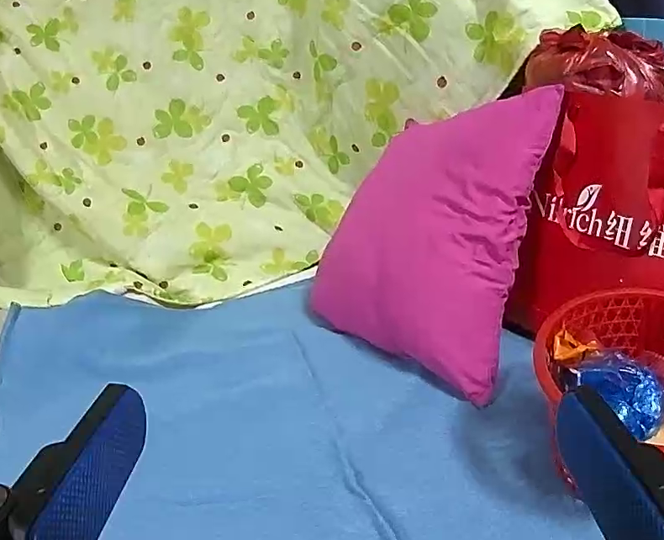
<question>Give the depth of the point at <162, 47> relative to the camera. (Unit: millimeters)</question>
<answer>1081 millimeters</answer>
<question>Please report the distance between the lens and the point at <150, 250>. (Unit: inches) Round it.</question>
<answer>41 inches</answer>
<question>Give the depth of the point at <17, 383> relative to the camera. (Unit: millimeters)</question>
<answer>729 millimeters</answer>
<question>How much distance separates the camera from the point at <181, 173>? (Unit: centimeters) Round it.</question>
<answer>114 centimeters</answer>
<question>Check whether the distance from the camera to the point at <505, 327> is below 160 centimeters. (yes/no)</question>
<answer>yes</answer>
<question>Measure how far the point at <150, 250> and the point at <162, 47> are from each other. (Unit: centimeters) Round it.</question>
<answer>47 centimeters</answer>
